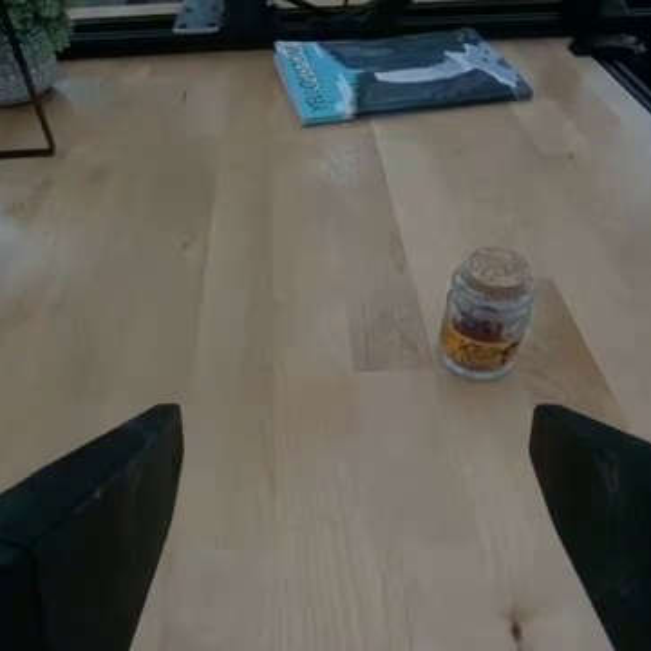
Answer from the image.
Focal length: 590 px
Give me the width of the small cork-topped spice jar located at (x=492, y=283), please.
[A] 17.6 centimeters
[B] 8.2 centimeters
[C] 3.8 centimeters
C
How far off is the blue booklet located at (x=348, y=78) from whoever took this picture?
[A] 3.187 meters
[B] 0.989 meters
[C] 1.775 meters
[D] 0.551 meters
D
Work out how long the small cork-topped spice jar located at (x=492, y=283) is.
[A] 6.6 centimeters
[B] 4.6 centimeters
A
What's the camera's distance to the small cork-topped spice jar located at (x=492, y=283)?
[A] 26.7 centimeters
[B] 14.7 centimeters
A
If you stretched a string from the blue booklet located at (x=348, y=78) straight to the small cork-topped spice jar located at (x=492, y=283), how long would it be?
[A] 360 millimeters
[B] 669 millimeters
A
